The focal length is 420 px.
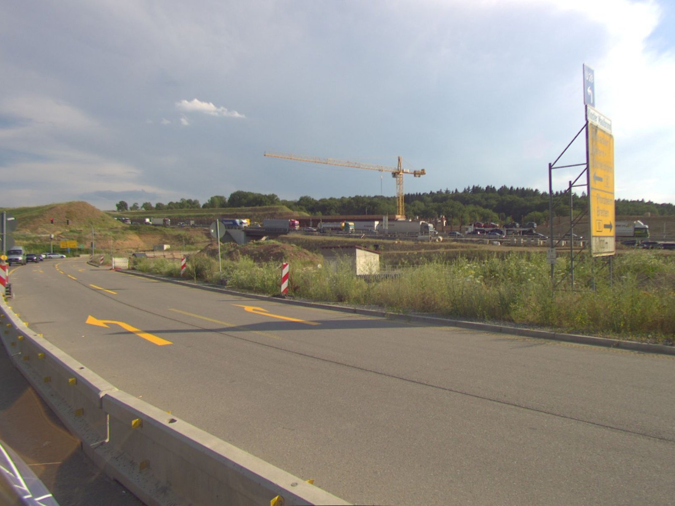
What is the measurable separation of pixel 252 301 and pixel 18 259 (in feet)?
191

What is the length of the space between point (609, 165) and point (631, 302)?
3523 millimetres

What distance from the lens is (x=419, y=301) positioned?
466 inches

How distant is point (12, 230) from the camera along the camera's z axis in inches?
617

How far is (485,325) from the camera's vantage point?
28.1 ft

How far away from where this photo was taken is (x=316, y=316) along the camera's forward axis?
10.7 meters

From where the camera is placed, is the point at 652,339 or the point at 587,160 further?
the point at 587,160

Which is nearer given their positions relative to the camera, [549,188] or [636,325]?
[636,325]

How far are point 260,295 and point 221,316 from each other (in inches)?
176

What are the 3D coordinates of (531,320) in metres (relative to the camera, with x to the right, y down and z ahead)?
(4.23, 1.43, 9.11)

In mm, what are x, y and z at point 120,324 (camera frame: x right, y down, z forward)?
(-5016, 1609, 9810)

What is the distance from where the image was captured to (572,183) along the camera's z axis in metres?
11.4

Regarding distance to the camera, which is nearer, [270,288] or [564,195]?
[564,195]

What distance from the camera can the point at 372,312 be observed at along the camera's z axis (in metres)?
10.7

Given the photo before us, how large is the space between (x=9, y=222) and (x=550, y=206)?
59.6 feet

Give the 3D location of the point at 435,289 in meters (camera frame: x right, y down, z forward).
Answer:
(2.51, 0.91, 10.77)

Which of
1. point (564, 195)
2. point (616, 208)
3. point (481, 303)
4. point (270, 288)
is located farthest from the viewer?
point (270, 288)

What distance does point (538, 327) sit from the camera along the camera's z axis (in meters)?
8.42

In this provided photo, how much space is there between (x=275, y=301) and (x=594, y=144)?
32.6 ft

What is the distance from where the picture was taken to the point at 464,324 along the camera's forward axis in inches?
350

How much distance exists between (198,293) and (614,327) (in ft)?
48.5

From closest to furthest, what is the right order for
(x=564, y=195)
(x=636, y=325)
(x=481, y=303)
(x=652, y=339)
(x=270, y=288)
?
(x=652, y=339), (x=636, y=325), (x=481, y=303), (x=564, y=195), (x=270, y=288)

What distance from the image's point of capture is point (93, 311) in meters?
11.8
